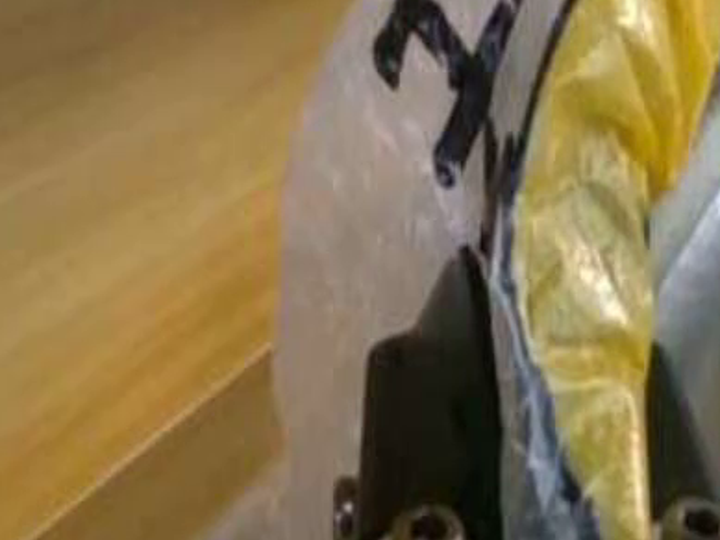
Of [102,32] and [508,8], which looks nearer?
[508,8]

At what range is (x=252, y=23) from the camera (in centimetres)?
53.8

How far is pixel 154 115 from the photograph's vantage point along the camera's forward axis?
477 mm

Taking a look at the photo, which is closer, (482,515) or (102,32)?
(482,515)

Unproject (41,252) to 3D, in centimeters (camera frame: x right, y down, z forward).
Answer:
(-14.0, -0.5, 41.2)

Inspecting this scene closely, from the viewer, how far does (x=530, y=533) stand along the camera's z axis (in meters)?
0.10

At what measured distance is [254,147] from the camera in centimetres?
47.9

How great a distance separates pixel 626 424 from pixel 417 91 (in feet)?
0.19

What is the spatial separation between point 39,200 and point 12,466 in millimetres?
112

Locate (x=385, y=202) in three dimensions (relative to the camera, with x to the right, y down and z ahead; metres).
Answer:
(0.005, -0.008, 0.151)

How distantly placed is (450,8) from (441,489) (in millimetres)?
62

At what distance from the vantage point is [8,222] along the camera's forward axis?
0.42m

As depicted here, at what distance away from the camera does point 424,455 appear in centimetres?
11.7

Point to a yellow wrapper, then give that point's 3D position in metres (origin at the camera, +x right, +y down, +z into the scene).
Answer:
[617, 215], at (0.035, -0.006, 0.120)

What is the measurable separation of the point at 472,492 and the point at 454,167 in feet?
0.14

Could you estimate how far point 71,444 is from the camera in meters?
0.36

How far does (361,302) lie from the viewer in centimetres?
15.5

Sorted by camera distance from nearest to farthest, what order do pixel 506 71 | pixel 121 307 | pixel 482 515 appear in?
pixel 482 515, pixel 506 71, pixel 121 307
